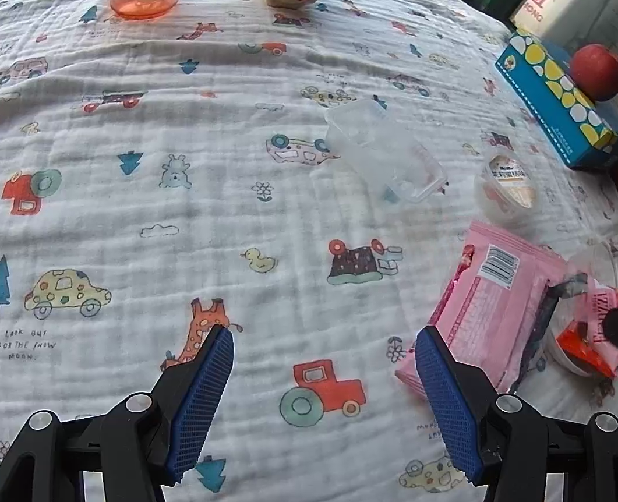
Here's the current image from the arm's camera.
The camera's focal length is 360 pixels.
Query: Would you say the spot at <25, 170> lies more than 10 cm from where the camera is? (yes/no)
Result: Yes
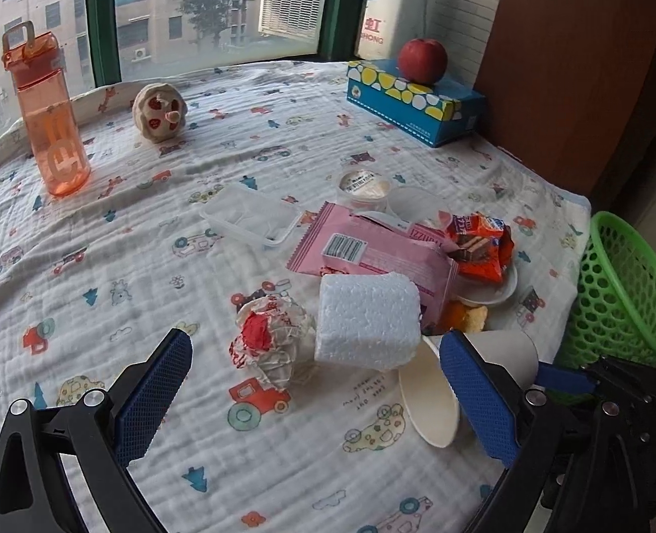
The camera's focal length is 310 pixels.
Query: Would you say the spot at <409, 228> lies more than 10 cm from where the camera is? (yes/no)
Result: Yes
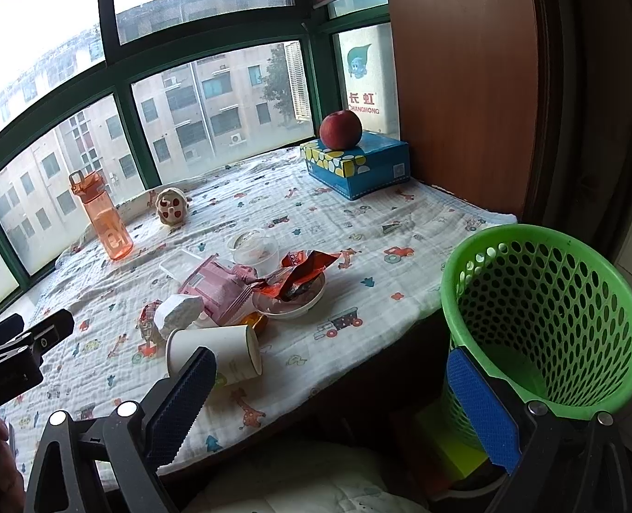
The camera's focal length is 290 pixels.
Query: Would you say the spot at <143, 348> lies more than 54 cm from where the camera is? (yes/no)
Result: No
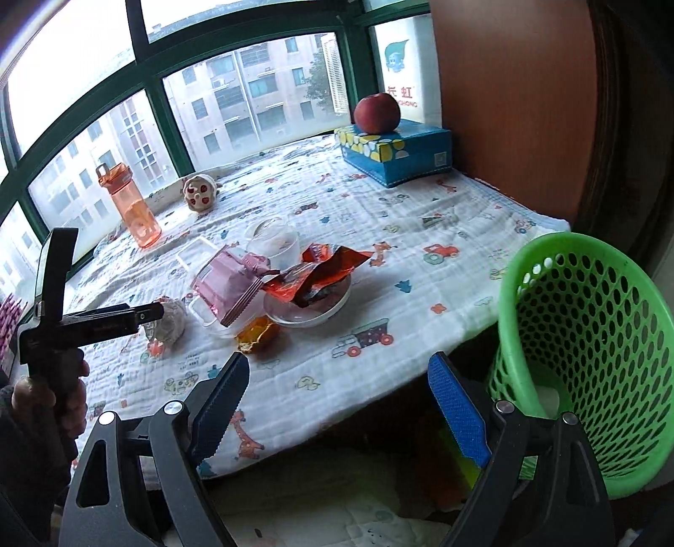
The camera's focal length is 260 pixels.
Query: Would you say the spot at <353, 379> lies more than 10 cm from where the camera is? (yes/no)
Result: Yes
